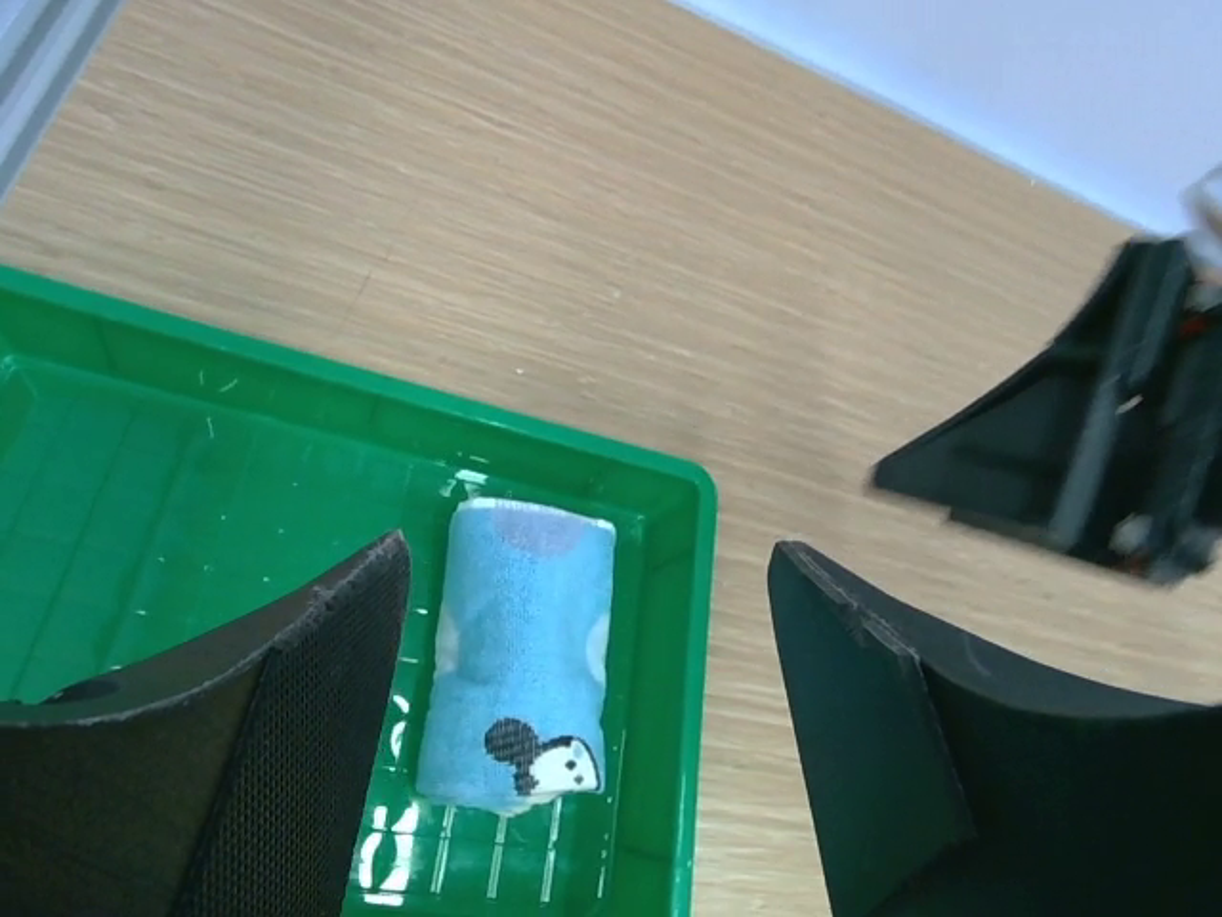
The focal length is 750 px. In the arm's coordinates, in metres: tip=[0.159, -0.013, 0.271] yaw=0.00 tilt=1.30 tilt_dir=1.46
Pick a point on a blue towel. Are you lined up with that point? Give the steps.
Blue towel: pixel (510, 744)
Going straight down, the gripper lands at: (414, 691)
Offset right in the image ≈ 0.035 m
Offset up in the image ≈ -0.027 m
Image right, in the arm's axes = (cos(yaw), sin(yaw)) = (cos(0.00), sin(0.00)) = (1.000, 0.000)
Image up, in the arm's axes = (-sin(yaw), cos(yaw)) = (0.000, 1.000)
Move = offset right × image right + offset up × image up = 0.035 × (1.000, 0.000) + (-0.027) × (0.000, 1.000) = (0.035, -0.027) m
New position = tip + move = (0.159, -0.013) + (0.035, -0.027) = (0.194, -0.040) m
Length of the move = √(0.035² + (-0.027)²) = 0.044 m
Lined up (within 0.02 m)? 0.044 ≥ 0.02, so no
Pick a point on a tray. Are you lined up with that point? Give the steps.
Tray: pixel (193, 467)
Going straight down, the gripper lands at: (414, 691)
Offset right in the image ≈ -0.119 m
Offset up in the image ≈ 0.103 m
Image right, in the arm's axes = (cos(yaw), sin(yaw)) = (cos(0.00), sin(0.00)) = (1.000, 0.000)
Image up, in the arm's axes = (-sin(yaw), cos(yaw)) = (0.000, 1.000)
Move = offset right × image right + offset up × image up = -0.119 × (1.000, 0.000) + 0.103 × (0.000, 1.000) = (-0.119, 0.103) m
New position = tip + move = (0.159, -0.013) + (-0.119, 0.103) = (0.040, 0.090) m
Length of the move = √((-0.119)² + 0.103²) = 0.157 m
Lined up (within 0.02 m)? 0.157 ≥ 0.02, so no
